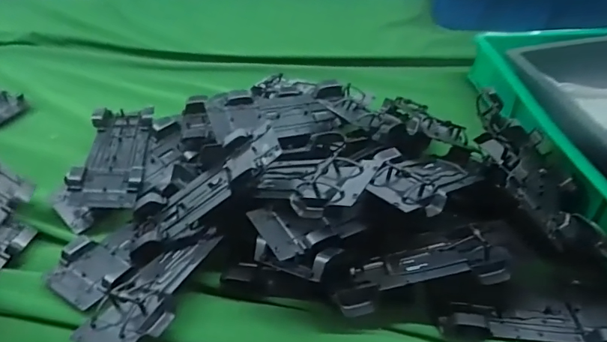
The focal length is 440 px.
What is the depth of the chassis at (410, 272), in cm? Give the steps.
Edges: (331, 297), (509, 254)
Real span ≈ 17.6 cm
Span in pixels = √((509 − 331)² + (297 − 254)²) = 183 px
Distance from the camera = focal length × real span / span in pixels = 440 × 17.6 / 183 = 42.3 cm
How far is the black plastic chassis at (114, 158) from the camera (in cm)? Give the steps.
Edges: (106, 108), (106, 208)
Real span ≈ 12.8 cm
Span in pixels = 208 − 108 = 100 px
Distance from the camera = focal length × real span / span in pixels = 440 × 12.8 / 100 = 56.3 cm
